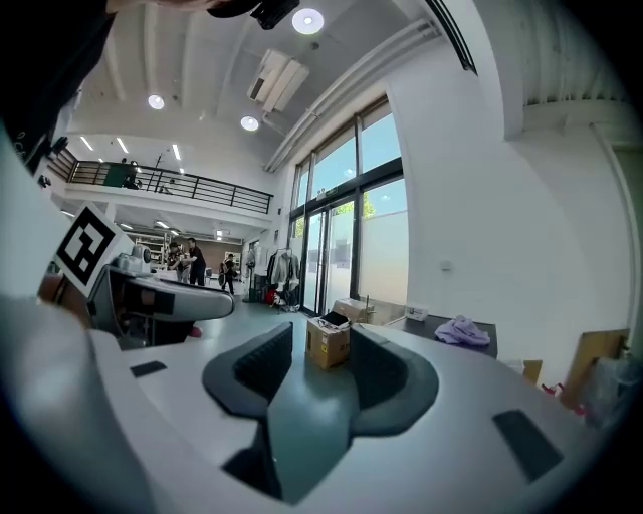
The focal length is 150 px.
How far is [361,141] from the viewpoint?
2582 mm

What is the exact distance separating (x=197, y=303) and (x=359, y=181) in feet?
9.15

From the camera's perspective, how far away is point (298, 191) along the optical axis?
14.700ft

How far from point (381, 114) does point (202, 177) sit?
4958mm

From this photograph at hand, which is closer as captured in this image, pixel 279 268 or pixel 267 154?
pixel 279 268

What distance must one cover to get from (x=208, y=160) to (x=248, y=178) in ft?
4.73

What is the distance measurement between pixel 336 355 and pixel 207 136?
21.447ft

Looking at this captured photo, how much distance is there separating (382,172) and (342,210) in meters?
1.05

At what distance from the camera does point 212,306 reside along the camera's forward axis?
103mm

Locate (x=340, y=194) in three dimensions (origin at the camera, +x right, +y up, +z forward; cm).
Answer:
(36.3, 110.6, 284.8)

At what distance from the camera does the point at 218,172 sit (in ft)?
12.71

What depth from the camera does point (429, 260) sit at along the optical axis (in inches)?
50.27

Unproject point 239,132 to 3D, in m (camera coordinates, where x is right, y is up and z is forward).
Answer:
(-2.840, 4.114, 4.053)

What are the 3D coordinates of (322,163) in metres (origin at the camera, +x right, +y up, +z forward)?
(0.011, 2.330, 3.695)

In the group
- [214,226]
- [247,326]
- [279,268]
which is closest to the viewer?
[247,326]

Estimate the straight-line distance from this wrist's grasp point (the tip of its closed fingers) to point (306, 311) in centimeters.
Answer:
342.8

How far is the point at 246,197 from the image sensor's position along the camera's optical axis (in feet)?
14.74

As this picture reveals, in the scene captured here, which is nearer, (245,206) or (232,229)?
(245,206)

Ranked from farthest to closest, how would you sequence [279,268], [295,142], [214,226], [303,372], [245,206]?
[214,226] → [245,206] → [295,142] → [279,268] → [303,372]

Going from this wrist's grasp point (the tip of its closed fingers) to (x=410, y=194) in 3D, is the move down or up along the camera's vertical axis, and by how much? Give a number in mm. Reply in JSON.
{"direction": "up", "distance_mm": 677}

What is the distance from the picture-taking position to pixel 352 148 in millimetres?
2791

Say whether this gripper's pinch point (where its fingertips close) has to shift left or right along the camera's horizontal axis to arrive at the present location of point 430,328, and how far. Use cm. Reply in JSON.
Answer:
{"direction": "right", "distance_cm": 61.6}

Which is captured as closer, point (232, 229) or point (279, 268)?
point (279, 268)

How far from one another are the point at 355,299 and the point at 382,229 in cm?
114.8

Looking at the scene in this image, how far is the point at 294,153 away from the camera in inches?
165.79

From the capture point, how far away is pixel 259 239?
17.794 feet

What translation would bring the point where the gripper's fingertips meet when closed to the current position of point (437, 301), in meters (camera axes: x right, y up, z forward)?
(1.080, -0.422, 1.051)
